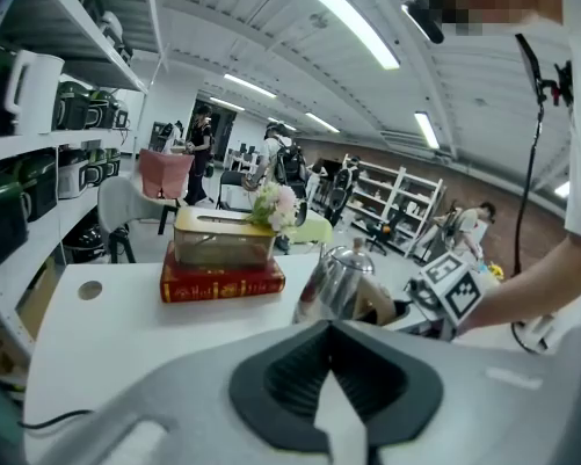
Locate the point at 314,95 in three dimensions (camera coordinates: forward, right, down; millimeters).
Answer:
(3368, 436, -3127)

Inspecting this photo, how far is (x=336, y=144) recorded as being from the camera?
17.073ft

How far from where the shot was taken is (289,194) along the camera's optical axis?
1.346 feet

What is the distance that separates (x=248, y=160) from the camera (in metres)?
4.967

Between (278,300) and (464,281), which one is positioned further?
(278,300)

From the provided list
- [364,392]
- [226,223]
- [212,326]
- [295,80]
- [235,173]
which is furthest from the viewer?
[295,80]

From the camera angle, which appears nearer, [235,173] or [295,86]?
[235,173]

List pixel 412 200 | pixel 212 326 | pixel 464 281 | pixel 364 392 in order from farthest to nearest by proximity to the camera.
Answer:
pixel 412 200 > pixel 212 326 > pixel 464 281 > pixel 364 392

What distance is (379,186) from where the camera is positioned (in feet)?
13.238

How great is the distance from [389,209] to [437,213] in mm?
1149

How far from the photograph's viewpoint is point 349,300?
275 millimetres

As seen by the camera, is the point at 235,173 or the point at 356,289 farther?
the point at 235,173

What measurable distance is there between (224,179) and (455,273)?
2.292 meters

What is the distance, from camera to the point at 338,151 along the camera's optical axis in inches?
200.29

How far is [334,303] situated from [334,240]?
295.2cm

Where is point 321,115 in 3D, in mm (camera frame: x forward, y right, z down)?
(4147, 739, -3172)

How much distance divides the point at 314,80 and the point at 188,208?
3362 millimetres

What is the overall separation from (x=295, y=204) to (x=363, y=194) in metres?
4.424

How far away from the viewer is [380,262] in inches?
107.94

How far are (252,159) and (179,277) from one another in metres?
5.092

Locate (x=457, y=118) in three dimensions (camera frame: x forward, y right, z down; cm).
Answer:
(170.1, 256.5, -187.8)

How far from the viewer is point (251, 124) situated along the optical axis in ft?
16.014

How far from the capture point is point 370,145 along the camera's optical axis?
4191mm
